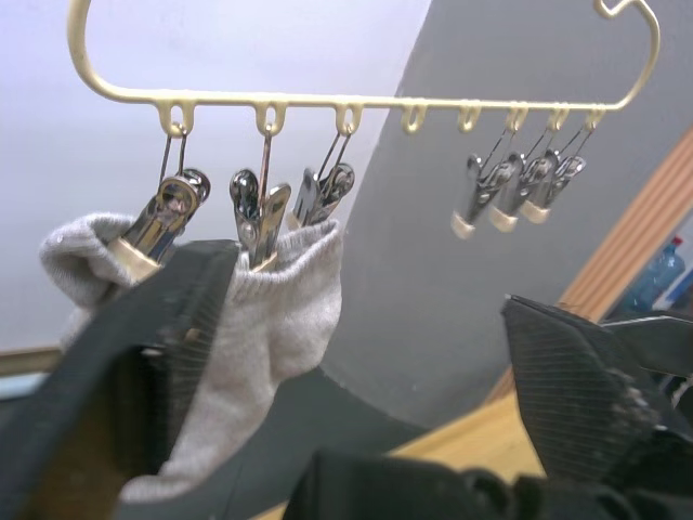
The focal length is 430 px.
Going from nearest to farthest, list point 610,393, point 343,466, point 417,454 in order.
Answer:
point 343,466 → point 610,393 → point 417,454

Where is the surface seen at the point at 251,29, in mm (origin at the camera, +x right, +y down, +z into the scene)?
(-170, -414, 765)

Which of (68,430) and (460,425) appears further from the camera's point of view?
(460,425)

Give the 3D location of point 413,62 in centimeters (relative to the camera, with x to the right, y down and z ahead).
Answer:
(15.1, -43.2, 93.5)

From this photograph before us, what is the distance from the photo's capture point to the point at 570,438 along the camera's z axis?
0.241 ft

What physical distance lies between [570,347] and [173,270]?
76 mm

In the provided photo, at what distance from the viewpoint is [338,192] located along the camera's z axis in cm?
19.6

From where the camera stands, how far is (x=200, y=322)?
0.239 ft

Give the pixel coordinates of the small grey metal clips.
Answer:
[261,211]

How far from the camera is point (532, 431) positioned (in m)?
0.085

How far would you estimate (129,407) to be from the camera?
6.2cm

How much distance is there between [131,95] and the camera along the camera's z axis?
0.141 m

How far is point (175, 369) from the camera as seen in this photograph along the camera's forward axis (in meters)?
0.065

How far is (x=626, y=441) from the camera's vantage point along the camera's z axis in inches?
2.49

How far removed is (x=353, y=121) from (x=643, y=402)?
6.67 inches

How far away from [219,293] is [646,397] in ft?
0.251

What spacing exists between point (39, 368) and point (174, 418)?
0.991 m

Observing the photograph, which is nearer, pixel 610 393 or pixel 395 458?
pixel 395 458
